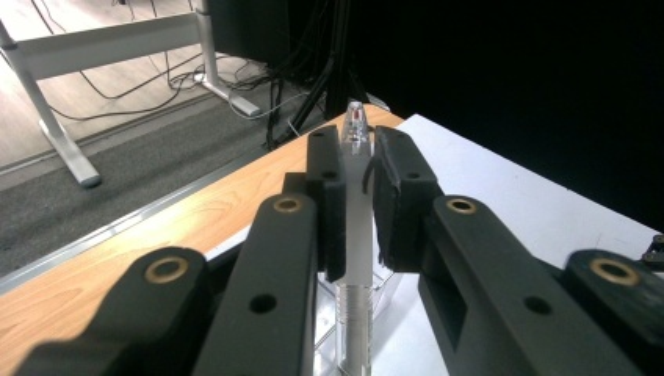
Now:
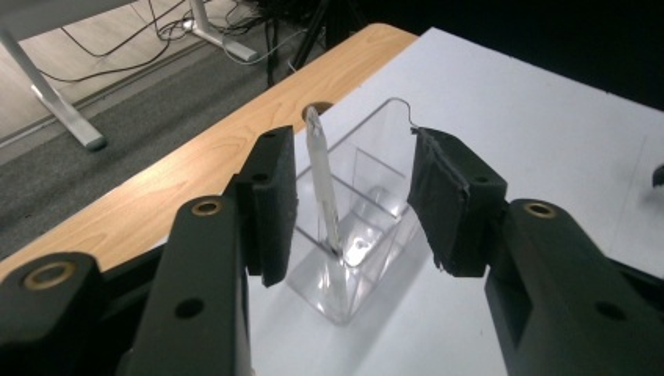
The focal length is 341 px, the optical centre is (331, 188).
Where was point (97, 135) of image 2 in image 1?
[94, 173]
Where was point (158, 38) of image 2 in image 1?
[169, 87]
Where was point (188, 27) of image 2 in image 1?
[199, 79]
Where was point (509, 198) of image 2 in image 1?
hidden
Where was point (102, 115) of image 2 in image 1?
[102, 154]
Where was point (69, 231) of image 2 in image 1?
[46, 282]
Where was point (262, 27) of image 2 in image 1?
[268, 85]
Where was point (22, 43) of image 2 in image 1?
[40, 81]
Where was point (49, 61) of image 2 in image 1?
[61, 99]
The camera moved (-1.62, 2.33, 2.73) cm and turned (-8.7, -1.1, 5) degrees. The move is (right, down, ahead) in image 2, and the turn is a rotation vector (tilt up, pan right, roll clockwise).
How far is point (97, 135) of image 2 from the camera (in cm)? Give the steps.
Same point in image 1: (94, 173)
Lens distortion: small
Corrected for the turn = (94, 173) rotated by (8.7, 1.1, -5) degrees = (98, 142)
Parallax in y = 142 - 135 = 7 px, too small to triangulate
Depth by eye ~ 119.6 cm
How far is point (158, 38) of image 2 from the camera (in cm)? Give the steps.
Same point in image 1: (169, 87)
Lens distortion: small
Corrected for the turn = (169, 87) rotated by (8.7, 1.1, -5) degrees = (157, 44)
Parallax in y = 44 - 38 = 6 px, too small to triangulate
Depth by eye ~ 168.4 cm
